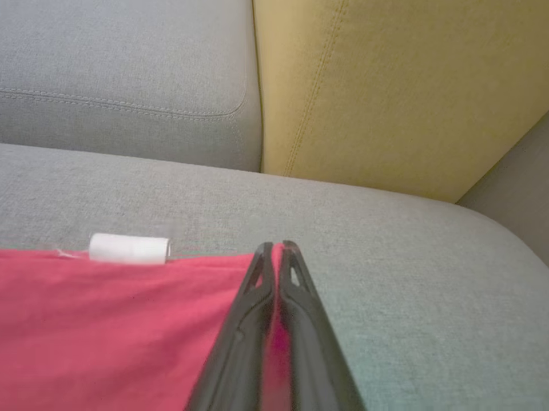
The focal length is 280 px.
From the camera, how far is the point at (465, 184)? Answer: 15.5 inches
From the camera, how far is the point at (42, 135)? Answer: 13.1 inches
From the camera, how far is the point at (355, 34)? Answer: 10.2 inches
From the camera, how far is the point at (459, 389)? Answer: 5.9 inches
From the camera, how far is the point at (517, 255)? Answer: 10.5 inches
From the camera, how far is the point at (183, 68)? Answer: 15.4 inches
